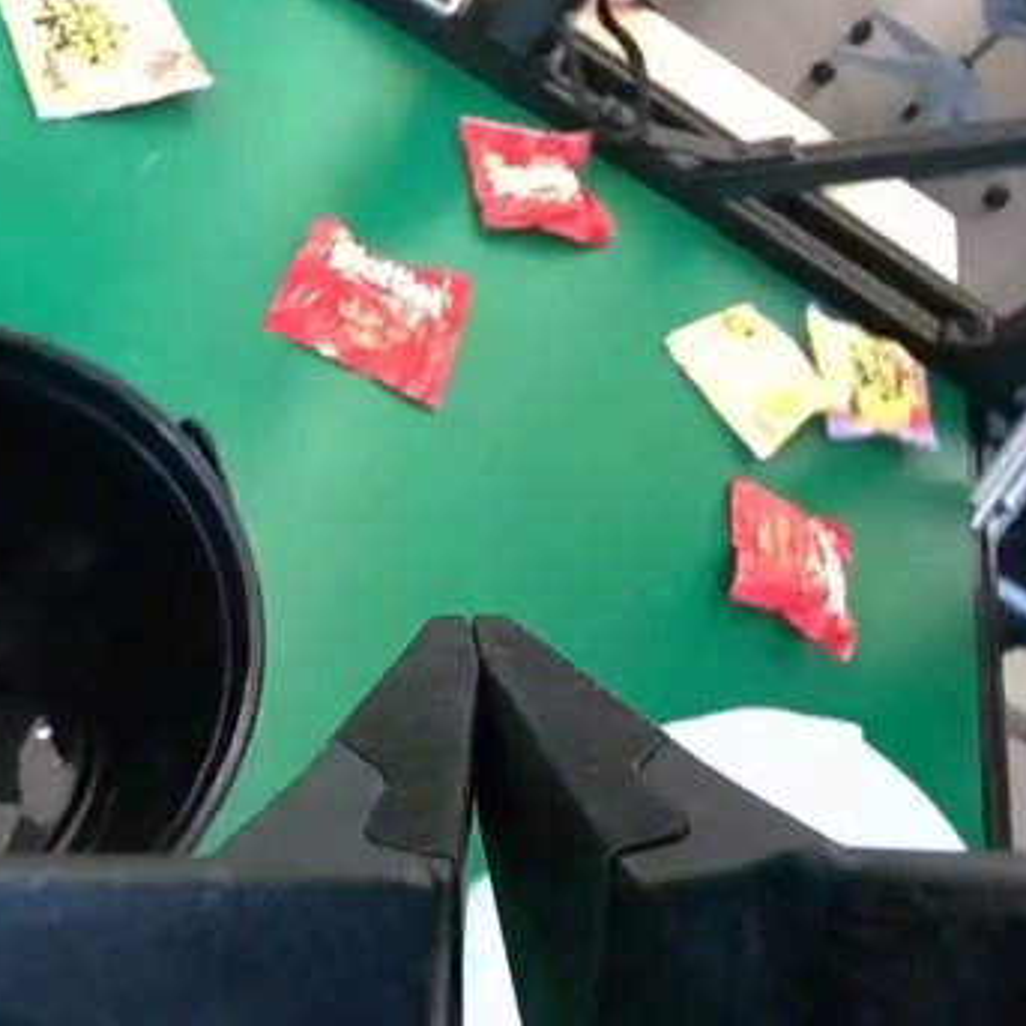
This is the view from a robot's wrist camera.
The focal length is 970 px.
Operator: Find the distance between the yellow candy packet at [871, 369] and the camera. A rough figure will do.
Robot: 54cm
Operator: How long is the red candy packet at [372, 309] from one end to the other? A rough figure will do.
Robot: 8cm
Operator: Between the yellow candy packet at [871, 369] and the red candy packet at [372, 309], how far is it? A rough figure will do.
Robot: 30cm
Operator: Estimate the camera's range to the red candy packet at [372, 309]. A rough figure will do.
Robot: 43cm
